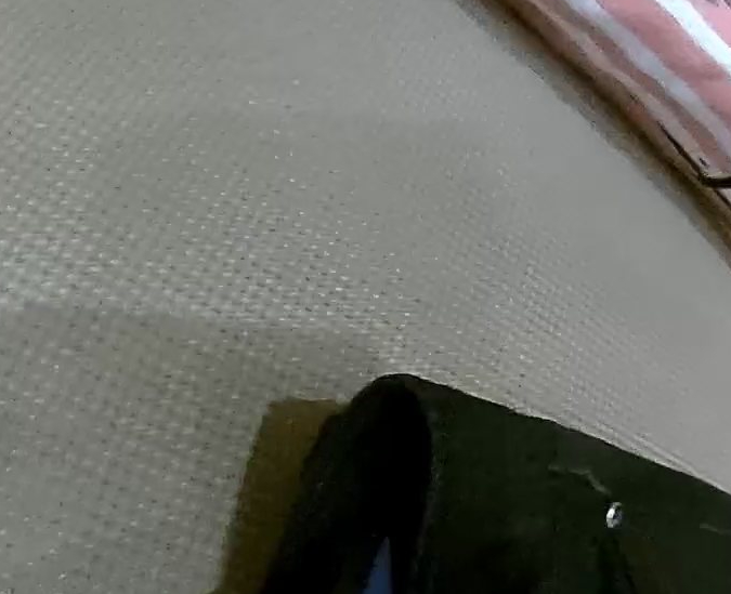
What's the depth to point (x=86, y=305) in inches? A rough figure will do. Say it as you would aloud.
five inches
Calculate the distance from point (x=697, y=147) to point (x=80, y=52). [inches] A rough figure will do. Say it as you would aloud.
nine inches
What depth would a depth sensor at the camera report for point (x=697, y=147) in inches? A rough figure will do. Say it as you would aloud.
nine inches
Give me the depth of point (x=43, y=253). [inches] A rough figure will do. Say it as you would aloud.
five inches
